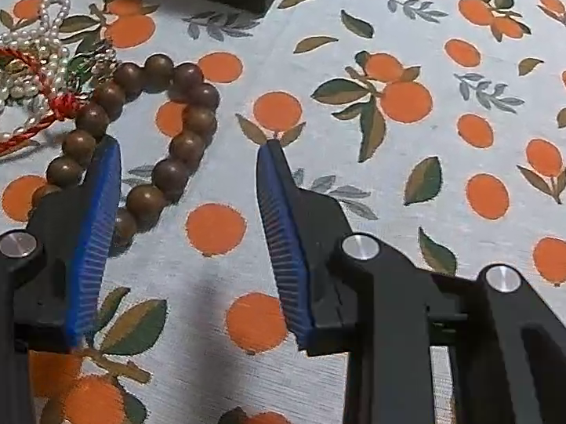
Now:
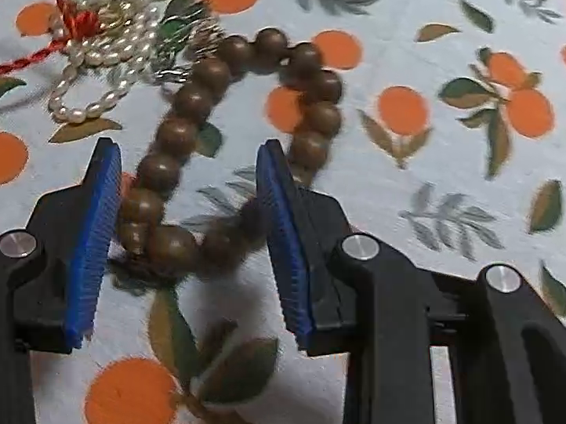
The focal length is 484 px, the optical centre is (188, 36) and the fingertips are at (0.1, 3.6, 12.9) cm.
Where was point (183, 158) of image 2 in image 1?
[82, 160]
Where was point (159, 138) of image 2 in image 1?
[64, 147]
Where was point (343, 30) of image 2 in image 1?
[225, 51]
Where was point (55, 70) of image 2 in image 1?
out of view
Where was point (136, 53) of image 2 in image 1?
[50, 85]
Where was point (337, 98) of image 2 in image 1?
[215, 106]
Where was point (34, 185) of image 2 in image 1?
out of view
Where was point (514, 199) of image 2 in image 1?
[388, 176]
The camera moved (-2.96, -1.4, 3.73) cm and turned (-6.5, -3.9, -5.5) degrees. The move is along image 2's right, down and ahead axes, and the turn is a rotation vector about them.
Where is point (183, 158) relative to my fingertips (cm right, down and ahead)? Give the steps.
Same point in image 1: (82, 160)
Lens distortion: small
Corrected for the turn = (82, 160) rotated by (6.5, 3.9, 5.5) degrees = (110, 93)
Parallax in x = 110 − 183 = -73 px
Pixels from centre = 110 − 188 = -78 px
Depth = (focal length × move right − pixels from centre × move ahead) ÷ parallax = (484 × (-2.96) − (-78) × 3.73) ÷ (-73) = (-1432.64 − (-290.94)) ÷ (-73) = -1141.7 ÷ (-73) = 15.6 cm
Right of the camera = (x − centre x) × depth ÷ focal length = (183 − 188) × 15.6 ÷ 484 = -0.2 cm
Down from the camera = (y − centre y) × depth ÷ focal length = (158 − 36) × 15.6 ÷ 484 = 3.9 cm
Offset = (right, down, depth) − fingertips = (-0.2, 3.9, 15.6) − (0.1, 3.6, 12.9) = (-0.3, 0.3, 2.7) cm
Would the fingertips close on that exact spot? no
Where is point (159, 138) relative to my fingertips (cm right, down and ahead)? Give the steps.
Same point in image 1: (64, 147)
Lens distortion: too large to triangulate
Depth ≈ 15.0 cm
Right of the camera = (x − centre x) × depth ÷ focal length = (159 − 188) × 15.0 ÷ 484 = -0.9 cm
Down from the camera = (y − centre y) × depth ÷ focal length = (138 − 36) × 15.0 ÷ 484 = 3.2 cm
Offset = (right, down, depth) − fingertips = (-0.9, 3.2, 15.0) − (0.1, 3.6, 12.9) = (-1.0, -0.4, 2.1) cm
Would the fingertips close on that exact spot? no
